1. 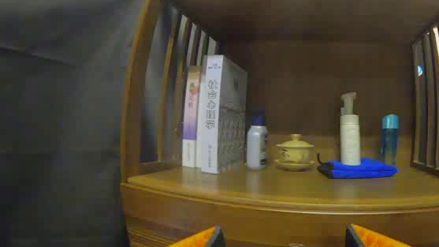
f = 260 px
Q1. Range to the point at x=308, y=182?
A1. 15.7 inches.

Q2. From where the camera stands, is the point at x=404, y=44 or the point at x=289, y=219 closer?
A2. The point at x=289, y=219.

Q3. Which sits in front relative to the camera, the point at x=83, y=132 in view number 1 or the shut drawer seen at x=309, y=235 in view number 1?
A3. The shut drawer seen at x=309, y=235 in view number 1.

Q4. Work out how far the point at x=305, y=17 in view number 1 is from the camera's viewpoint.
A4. 18.8 inches.

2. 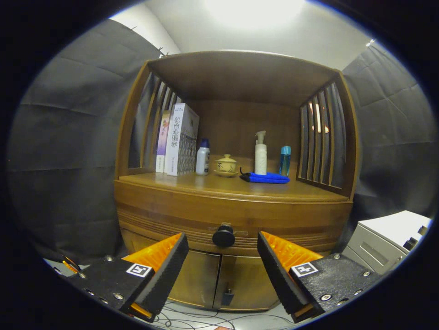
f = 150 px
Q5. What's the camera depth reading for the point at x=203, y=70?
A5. 14.6 inches.

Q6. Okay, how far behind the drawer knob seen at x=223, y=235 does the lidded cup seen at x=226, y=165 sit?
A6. 10.6 inches.

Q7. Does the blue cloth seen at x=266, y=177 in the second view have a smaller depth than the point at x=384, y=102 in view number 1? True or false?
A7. True.

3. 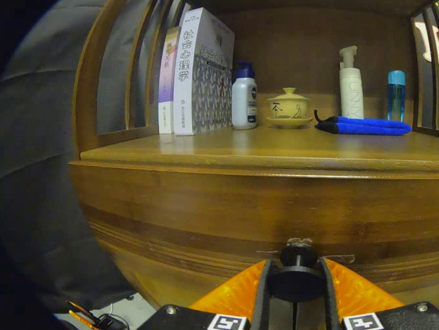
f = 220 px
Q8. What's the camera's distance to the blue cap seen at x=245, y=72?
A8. 13.7 inches.

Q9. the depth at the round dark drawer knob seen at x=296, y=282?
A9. 4.1 inches.

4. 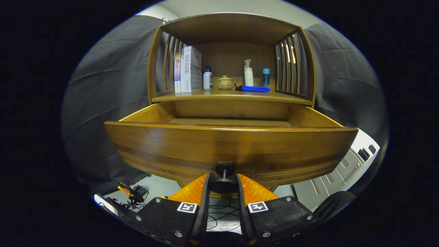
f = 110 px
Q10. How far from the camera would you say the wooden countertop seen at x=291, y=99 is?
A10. 11.5 inches.

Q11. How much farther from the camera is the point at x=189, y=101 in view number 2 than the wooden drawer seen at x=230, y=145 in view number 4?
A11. 18.7 inches.

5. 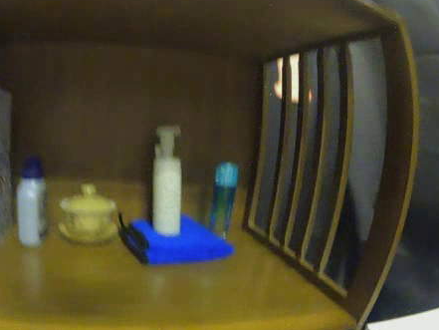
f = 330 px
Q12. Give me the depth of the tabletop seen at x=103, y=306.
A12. 10.6 inches.

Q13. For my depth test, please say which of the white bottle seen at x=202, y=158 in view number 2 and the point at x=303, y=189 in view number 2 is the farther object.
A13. The white bottle seen at x=202, y=158 in view number 2.

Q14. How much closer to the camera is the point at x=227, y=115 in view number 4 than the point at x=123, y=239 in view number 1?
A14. 18.5 inches.

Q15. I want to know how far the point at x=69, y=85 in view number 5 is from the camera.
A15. 19.3 inches.

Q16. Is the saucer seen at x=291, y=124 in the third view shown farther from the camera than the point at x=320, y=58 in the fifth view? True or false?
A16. False.

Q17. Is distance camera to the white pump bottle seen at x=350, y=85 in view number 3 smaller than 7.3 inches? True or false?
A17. False.

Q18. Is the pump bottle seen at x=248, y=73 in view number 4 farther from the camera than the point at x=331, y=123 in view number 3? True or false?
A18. True.

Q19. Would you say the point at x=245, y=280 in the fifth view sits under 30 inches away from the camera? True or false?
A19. True.

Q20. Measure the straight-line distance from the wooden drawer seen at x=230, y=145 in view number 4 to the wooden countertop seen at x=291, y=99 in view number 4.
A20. 11.1 inches.

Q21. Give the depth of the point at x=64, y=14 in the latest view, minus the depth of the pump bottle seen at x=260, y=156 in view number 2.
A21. -6.0 inches.

